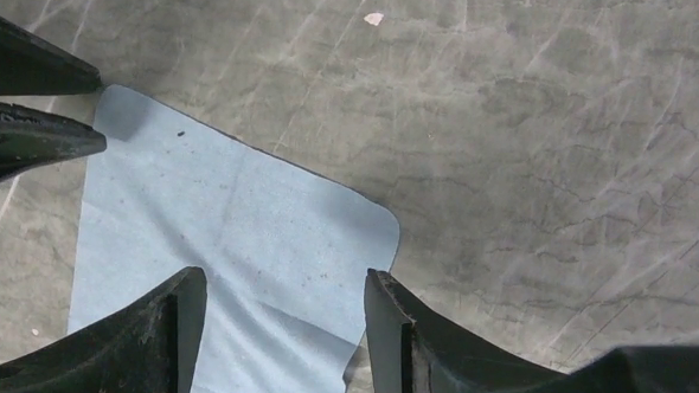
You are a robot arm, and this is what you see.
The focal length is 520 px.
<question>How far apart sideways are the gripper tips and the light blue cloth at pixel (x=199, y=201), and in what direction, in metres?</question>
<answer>left: 0.036 metres</answer>
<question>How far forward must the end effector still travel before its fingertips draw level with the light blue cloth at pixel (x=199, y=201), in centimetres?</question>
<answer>5.3 centimetres</answer>
